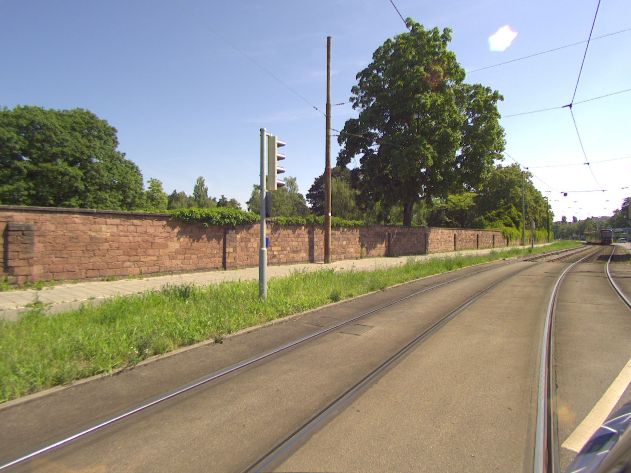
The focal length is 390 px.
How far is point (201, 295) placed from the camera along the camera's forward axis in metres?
7.69

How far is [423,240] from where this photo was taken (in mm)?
30184

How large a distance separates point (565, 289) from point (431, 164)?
15.8 meters

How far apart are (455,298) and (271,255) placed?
9185mm

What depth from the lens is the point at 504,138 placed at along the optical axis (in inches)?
1204

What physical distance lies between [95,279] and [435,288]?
9.82 meters

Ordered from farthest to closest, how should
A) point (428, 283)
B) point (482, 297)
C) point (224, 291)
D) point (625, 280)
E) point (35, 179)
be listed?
point (35, 179) > point (625, 280) > point (428, 283) > point (482, 297) > point (224, 291)

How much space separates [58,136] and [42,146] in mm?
2013

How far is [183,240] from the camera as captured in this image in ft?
44.3

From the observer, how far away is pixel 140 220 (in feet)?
40.1

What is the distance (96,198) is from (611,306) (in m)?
48.0

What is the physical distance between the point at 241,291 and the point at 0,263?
6.46 meters

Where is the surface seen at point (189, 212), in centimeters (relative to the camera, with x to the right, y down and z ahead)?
(-433, -79, 1325)

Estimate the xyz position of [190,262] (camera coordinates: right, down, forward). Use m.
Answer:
(-4.44, 0.89, 13.73)

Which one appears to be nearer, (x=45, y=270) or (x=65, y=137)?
(x=45, y=270)

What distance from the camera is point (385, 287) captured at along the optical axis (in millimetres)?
11189

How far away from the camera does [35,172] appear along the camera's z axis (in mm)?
40720

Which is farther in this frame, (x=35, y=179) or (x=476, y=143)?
(x=35, y=179)

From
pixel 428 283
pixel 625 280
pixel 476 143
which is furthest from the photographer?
pixel 476 143

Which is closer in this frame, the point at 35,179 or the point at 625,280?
the point at 625,280

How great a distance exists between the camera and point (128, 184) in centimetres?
4876

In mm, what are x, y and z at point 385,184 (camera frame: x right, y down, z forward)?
(4698, -3380, 26548)

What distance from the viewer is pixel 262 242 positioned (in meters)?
16.6
